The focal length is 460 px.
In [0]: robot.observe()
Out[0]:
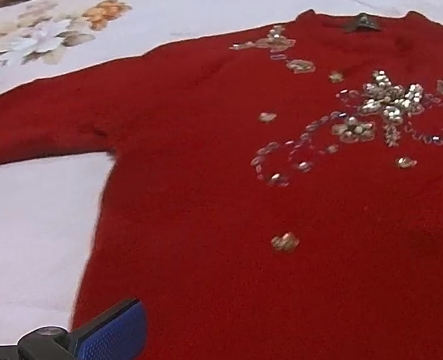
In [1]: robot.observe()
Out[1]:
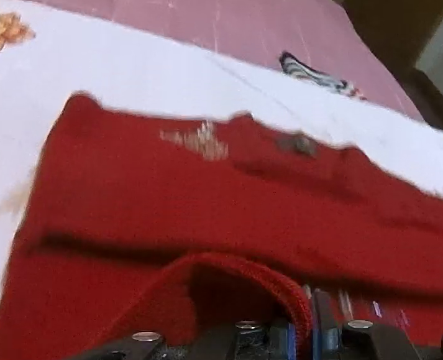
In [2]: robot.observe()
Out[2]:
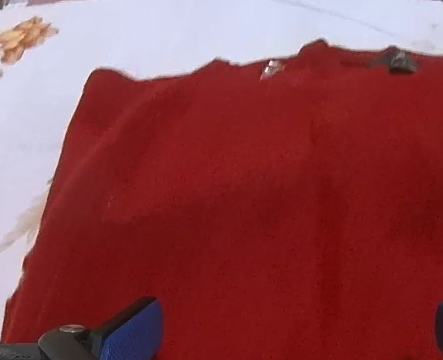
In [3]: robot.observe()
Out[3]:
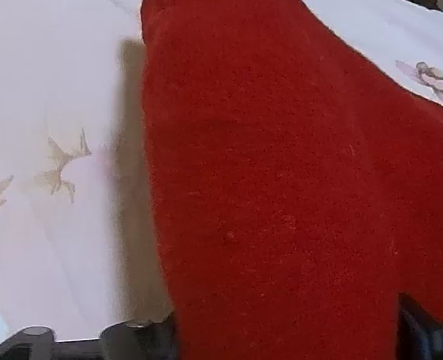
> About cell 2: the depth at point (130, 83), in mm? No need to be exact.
Relative to the camera, point (130, 83) sits at a depth of 296 mm.
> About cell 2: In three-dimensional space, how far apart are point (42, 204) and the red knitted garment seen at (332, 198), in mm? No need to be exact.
The red knitted garment seen at (332, 198) lies at a distance from point (42, 204) of about 159 mm.
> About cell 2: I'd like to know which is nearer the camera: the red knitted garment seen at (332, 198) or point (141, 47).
Checking the red knitted garment seen at (332, 198) against point (141, 47), the one with less depth is the red knitted garment seen at (332, 198).
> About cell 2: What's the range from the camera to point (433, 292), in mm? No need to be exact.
Measured from the camera, point (433, 292) is 182 mm away.
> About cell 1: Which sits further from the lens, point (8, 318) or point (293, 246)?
Comparing point (293, 246) with point (8, 318), the object at greater depth is point (293, 246).
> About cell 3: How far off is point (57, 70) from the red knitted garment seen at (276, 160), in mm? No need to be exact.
Measured in 3D, the distance from the red knitted garment seen at (276, 160) to point (57, 70) is 154 mm.
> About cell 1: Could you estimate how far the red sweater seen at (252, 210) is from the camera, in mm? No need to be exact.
The red sweater seen at (252, 210) has a depth from the camera of 331 mm.
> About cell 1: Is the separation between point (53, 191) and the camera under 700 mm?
yes
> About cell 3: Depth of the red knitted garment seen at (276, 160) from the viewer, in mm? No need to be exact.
The photo places the red knitted garment seen at (276, 160) at a depth of 132 mm.
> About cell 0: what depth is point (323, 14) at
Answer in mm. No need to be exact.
The distance between the camera and point (323, 14) comes out to 511 mm.
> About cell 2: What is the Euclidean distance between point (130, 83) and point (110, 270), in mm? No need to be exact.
The direct distance between point (130, 83) and point (110, 270) works out to 143 mm.
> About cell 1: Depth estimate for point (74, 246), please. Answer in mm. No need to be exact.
The camera is separated from point (74, 246) by 266 mm.
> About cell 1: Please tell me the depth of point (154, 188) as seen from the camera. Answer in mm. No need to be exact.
Measured from the camera, point (154, 188) is 320 mm away.
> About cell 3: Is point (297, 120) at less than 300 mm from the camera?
yes
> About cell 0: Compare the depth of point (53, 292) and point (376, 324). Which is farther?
When point (53, 292) and point (376, 324) are compared by camera distance, the farther is point (53, 292).
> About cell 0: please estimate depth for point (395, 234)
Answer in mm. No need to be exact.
Along the camera's viewing axis, point (395, 234) is 288 mm out.
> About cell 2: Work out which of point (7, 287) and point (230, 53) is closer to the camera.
Between point (7, 287) and point (230, 53), the lens is nearest to point (7, 287).
